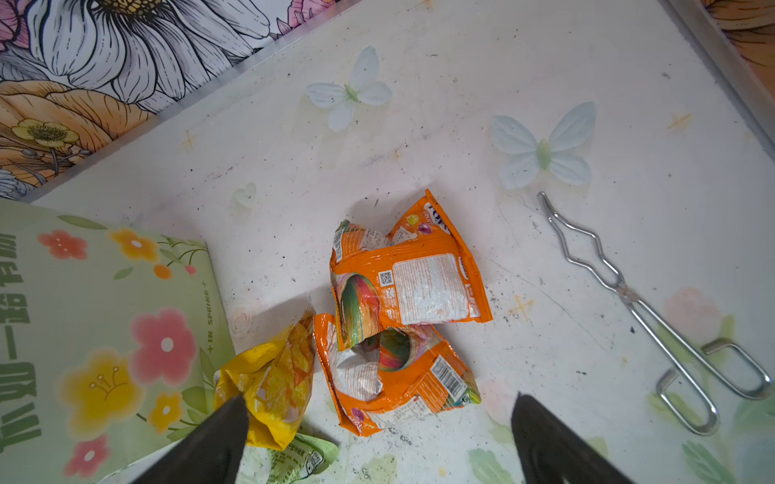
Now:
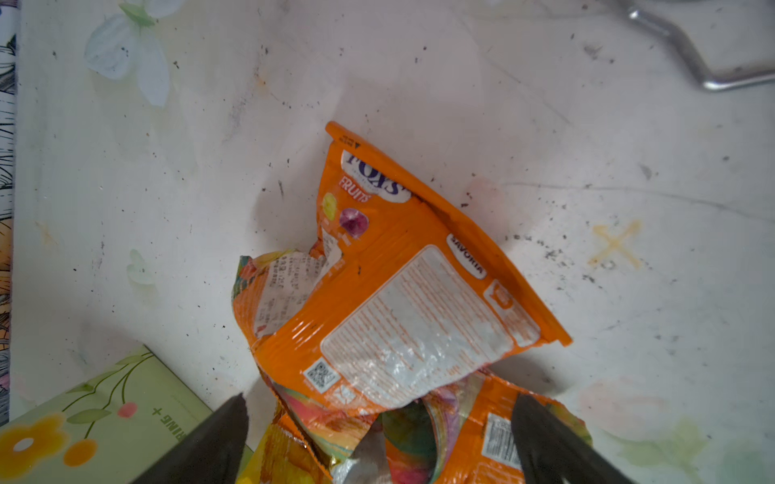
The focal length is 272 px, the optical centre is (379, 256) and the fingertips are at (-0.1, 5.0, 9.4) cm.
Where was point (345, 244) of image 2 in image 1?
[419, 234]
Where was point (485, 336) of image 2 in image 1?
[459, 301]
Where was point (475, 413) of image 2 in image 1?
[434, 349]
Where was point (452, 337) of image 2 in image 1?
[446, 293]
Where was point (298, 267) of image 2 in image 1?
[380, 237]
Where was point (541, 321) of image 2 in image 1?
[484, 308]
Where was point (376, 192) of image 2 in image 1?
[437, 224]
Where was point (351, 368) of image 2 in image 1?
[400, 282]
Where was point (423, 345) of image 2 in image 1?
[434, 288]
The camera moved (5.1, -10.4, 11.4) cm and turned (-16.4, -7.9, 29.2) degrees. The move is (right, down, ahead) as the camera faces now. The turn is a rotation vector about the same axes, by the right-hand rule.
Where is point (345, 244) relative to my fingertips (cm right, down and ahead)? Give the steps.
Same point in image 1: (419, 234)
Lens distortion: small
Without the rotation = (419, 234) rotated by (16.4, 7.9, -29.2) degrees = (423, 124)
Disparity in y = 124 - 244 = -120 px
Pixels from centre = 124 - 256 = -132 px
Depth = (focal length * move down - pixels from centre * move ahead) / disparity = (272 * (-10.4) - (-132) * 11.4) / (-120) = (-2828.8 - (-1504.8)) / (-120) = -1324 / (-120) = 11.0 cm
Right of the camera = (x - centre x) * depth / focal length = (345 - 379) * 11.0 / 272 = -1.4 cm
Down from the camera = (y - centre y) * depth / focal length = (244 - 256) * 11.0 / 272 = -0.5 cm
From the fingertips = (right, down, depth) - fingertips = (-1.4, -0.5, 11.0) - (-0.1, 5.0, 9.4) = (-1.3, -5.5, 1.6) cm
If I closed now, would that point be between the fingertips? no
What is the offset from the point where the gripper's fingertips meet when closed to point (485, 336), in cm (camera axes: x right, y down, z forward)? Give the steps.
Same point in image 1: (459, 301)
Lens distortion: small
Without the rotation = (459, 301) rotated by (16.4, 7.9, -29.2) degrees = (495, 168)
Disparity in y = 168 - 336 = -168 px
Pixels from centre = 168 - 256 = -88 px
Depth = (focal length * move down - pixels from centre * move ahead) / disparity = (272 * (-10.4) - (-88) * 11.4) / (-168) = (-2828.8 - (-1003.2)) / (-168) = -1825.6 / (-168) = 10.9 cm
Right of the camera ≈ 4.2 cm
Down from the camera ≈ 3.0 cm
From the fingertips = (right, down, depth) - fingertips = (4.2, 3.0, 10.9) - (-0.1, 5.0, 9.4) = (4.3, -2.0, 1.5) cm
If I closed now, would that point be between the fingertips? no
